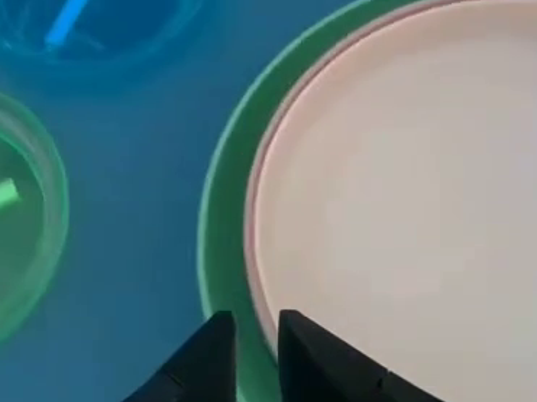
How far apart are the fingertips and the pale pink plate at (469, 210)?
I estimate 13 cm.
